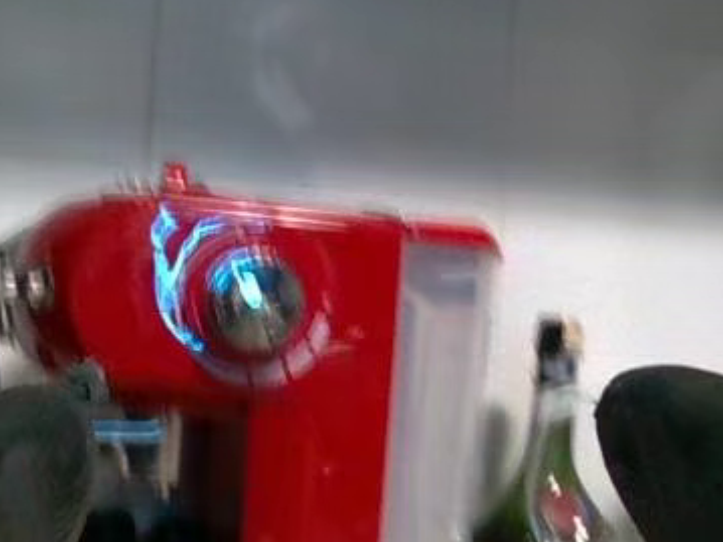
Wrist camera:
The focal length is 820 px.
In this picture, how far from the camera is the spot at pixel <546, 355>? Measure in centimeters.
about 55.6 cm
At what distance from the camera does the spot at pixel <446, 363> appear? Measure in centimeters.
about 40.8 cm
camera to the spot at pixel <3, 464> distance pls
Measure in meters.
about 0.070 m
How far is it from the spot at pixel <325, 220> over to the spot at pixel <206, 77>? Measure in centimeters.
about 25.3 cm
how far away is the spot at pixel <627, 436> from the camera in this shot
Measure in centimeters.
about 9.8 cm
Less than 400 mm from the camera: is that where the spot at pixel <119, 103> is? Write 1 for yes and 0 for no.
0
